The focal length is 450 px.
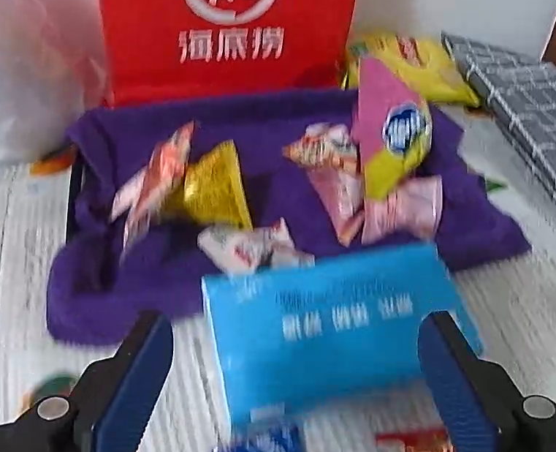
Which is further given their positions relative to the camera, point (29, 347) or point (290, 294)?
point (29, 347)

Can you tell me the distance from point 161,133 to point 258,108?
0.097 metres

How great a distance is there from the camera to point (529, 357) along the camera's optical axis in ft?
0.977

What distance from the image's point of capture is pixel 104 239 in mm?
322

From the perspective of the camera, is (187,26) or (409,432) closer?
(409,432)

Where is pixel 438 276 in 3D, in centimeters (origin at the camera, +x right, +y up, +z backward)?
(10.1, -3.3, -27.1)

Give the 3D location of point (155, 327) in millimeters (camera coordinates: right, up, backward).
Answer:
(-30, -25, -107)

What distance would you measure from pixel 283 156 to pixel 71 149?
209 mm

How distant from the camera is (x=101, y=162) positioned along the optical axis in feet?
1.216

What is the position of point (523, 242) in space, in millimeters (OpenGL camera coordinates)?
(222, -17, -364)

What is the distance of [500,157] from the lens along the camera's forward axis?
1.480 feet

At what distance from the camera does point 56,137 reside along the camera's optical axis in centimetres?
38.5

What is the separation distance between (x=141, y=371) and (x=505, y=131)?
0.499m

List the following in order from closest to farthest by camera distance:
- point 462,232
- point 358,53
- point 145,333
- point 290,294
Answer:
point 145,333
point 290,294
point 462,232
point 358,53

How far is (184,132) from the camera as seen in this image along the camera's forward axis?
0.331 metres

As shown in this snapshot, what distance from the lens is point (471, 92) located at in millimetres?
496

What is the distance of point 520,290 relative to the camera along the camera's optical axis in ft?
1.106

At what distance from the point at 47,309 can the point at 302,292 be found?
178mm

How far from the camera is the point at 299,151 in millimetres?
340

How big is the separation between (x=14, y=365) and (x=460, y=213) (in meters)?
0.370

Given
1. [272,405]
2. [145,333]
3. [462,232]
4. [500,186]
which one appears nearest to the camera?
[145,333]

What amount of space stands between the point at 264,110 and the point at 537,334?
0.322m

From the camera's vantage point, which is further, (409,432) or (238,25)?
(238,25)
